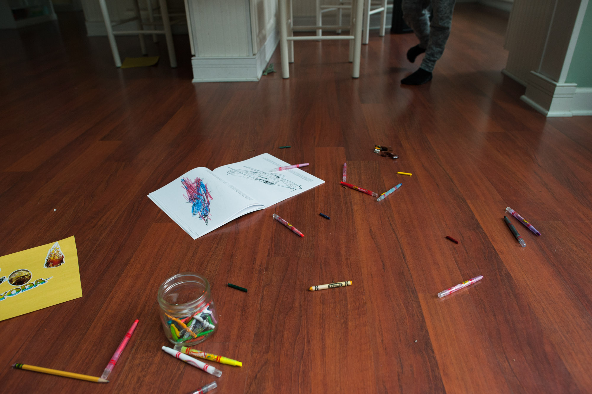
[request] Looking at this photo, what's the depth of the open coloring book? Report lengths in mm. Answer in JSON.
[reply] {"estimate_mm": 1249}
[request] Looking at this photo, what's the depth of the glass jar at (187, 309)? Report lengths in mm. Answer in JSON.
[reply] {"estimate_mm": 853}
[request] Looking at this photo, what's the depth of point (86, 293)? Report lengths in mm. Answer in JSON.
[reply] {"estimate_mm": 975}
